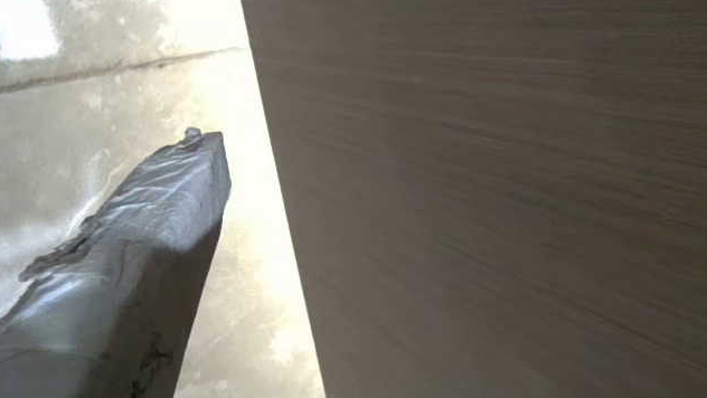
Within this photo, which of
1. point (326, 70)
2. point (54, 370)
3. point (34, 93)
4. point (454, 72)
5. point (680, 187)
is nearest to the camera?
point (54, 370)

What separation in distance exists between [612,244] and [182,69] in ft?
1.417

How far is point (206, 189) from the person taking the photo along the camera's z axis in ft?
0.382

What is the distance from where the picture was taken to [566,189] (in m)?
0.151

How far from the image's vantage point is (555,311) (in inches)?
6.59

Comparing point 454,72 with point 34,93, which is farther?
point 34,93

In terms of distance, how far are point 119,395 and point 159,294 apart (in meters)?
0.016

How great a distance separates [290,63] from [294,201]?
0.070 meters

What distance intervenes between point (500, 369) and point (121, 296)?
0.135 metres

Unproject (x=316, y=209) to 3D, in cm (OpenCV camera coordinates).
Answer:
(-1.5, 0.4, 30.5)

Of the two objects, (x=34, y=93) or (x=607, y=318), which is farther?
(x=34, y=93)

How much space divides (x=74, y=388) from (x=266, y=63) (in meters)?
0.246

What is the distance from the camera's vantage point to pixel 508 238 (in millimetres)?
177

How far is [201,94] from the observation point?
21.04 inches

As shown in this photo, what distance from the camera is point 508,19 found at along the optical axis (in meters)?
0.154

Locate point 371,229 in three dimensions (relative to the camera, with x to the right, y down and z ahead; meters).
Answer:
(0.007, 0.011, 0.257)

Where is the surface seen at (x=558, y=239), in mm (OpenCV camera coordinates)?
(46, 9, 159)

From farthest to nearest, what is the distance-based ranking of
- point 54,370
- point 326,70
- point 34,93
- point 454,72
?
point 34,93
point 326,70
point 454,72
point 54,370

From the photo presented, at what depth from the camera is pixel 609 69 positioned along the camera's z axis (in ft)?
0.429

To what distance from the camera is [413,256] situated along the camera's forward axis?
231 mm

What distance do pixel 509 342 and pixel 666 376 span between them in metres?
0.056

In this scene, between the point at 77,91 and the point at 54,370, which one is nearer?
the point at 54,370

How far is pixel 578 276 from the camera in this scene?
0.156 metres
